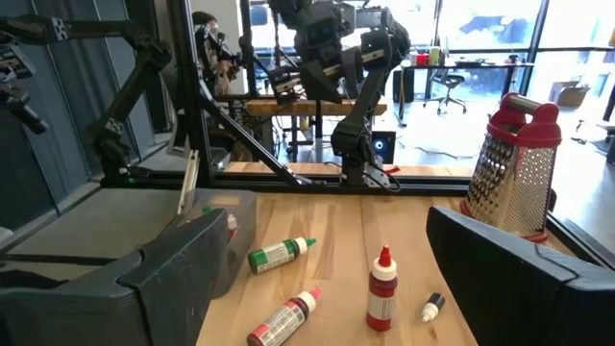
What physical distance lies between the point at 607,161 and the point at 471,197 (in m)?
3.333

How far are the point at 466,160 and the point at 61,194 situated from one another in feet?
11.446

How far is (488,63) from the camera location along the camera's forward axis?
3.659 m

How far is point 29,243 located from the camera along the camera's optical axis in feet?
6.594

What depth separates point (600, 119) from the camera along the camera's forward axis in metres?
3.488

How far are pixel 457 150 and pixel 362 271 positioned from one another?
9.861 feet

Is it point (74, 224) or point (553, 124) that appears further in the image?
point (74, 224)

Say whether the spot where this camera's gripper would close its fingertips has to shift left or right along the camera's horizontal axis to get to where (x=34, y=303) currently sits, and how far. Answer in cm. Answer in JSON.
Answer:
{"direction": "left", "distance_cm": 4.4}

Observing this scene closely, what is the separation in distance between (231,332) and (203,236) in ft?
1.233

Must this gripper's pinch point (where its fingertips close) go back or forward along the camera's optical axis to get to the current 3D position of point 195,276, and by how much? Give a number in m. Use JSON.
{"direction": "back", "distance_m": 0.028}

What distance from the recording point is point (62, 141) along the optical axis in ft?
8.243

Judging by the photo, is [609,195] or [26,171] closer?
[26,171]

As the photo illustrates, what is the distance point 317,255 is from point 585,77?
4656mm

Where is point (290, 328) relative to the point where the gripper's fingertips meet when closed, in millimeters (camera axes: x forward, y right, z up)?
(269, -29, -174)

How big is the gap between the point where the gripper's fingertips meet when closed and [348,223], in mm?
529

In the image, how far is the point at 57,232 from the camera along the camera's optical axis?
2133mm

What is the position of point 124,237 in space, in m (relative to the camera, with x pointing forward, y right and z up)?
(2.039, -1.187, -0.446)

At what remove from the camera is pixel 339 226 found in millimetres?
619

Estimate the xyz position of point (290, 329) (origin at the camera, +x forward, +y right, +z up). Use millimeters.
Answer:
(378, -18, -193)

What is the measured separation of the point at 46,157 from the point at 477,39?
4.470 meters

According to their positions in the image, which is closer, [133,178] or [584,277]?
[584,277]

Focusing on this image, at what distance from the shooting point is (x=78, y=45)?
2619 mm

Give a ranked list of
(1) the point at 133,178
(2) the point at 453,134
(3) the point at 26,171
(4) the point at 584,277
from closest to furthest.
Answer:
(4) the point at 584,277 < (1) the point at 133,178 < (3) the point at 26,171 < (2) the point at 453,134

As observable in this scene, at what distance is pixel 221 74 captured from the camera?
78.28 inches

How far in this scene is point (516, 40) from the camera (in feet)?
11.940

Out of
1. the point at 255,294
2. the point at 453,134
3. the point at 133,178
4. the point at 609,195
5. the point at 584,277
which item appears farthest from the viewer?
the point at 453,134

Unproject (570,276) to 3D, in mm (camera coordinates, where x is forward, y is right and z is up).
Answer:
(61, 52, -21)
